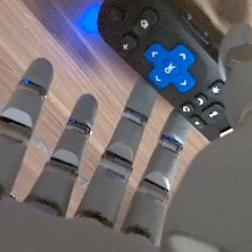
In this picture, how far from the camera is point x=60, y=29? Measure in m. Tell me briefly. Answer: The distance between the lens and point x=60, y=29 is 0.20 metres.
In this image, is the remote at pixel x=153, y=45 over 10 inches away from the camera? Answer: no
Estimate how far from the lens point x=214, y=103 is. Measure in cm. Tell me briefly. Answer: The camera is separated from point x=214, y=103 by 15 centimetres.
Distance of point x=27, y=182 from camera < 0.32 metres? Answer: no
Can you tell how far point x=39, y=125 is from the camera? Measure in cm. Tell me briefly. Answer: The camera sees point x=39, y=125 at a depth of 31 centimetres.
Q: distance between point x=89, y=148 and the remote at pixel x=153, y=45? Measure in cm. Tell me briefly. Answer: The remote at pixel x=153, y=45 lies at a distance from point x=89, y=148 of about 17 centimetres.
